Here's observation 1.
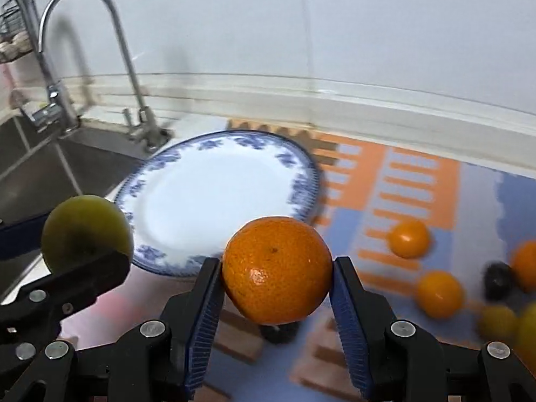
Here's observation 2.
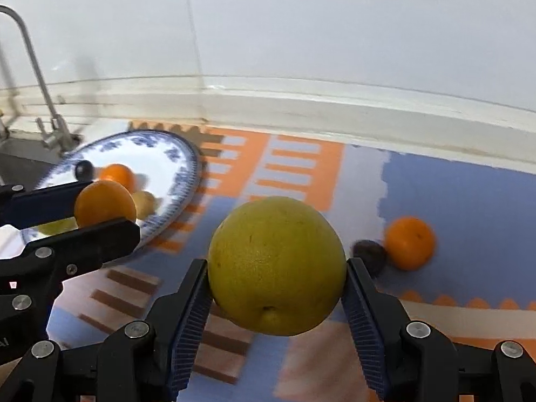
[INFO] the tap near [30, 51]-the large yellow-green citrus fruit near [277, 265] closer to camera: The large yellow-green citrus fruit.
